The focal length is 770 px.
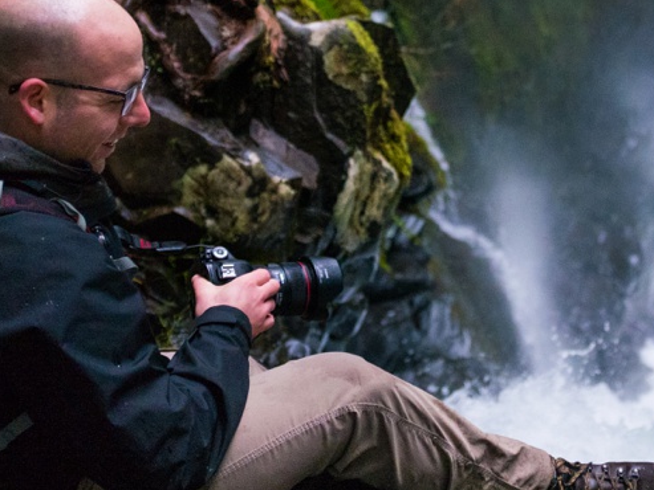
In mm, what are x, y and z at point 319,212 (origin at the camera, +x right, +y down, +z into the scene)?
(-36, -180, 4274)

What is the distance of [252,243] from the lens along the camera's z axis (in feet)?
13.2

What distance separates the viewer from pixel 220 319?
6.99 ft

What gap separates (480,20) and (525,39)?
68 centimetres

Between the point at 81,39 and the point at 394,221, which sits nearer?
the point at 81,39

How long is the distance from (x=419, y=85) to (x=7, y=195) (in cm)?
490

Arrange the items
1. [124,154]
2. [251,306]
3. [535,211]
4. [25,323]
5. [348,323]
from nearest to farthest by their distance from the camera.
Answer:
[25,323]
[251,306]
[124,154]
[348,323]
[535,211]

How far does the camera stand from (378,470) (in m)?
2.46

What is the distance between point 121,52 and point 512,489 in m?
1.79

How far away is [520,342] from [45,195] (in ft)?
15.4

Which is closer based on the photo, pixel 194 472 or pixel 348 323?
pixel 194 472

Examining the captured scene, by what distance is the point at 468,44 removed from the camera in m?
6.96

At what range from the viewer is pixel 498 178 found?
705 centimetres

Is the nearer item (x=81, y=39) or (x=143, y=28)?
(x=81, y=39)

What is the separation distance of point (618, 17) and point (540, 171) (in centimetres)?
275

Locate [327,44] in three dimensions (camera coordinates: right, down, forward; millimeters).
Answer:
(4, -1083, 4142)

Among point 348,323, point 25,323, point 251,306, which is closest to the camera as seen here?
point 25,323

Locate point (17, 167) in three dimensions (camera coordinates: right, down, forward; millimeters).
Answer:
(-748, -194, 1997)

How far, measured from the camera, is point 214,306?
2.19m

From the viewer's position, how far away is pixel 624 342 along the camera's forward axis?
662cm

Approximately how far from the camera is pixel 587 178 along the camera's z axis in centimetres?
806

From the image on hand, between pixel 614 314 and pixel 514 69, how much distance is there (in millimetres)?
2562

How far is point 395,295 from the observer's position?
17.3 feet
